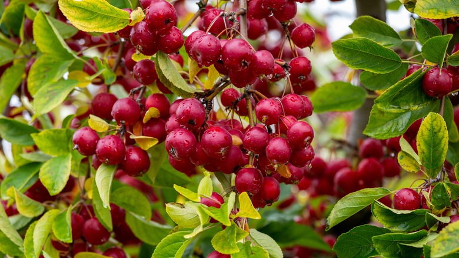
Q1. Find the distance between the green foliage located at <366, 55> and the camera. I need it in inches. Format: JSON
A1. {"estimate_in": 24.1}

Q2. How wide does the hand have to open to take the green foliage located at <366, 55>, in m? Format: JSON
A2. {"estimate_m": 0.024}

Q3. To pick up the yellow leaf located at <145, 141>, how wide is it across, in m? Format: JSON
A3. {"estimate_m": 0.011}

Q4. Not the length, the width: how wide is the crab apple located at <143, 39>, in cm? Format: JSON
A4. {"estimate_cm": 2.0}

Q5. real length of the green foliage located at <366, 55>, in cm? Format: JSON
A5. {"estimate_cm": 5.6}

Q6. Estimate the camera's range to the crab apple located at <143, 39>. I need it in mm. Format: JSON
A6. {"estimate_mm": 595}

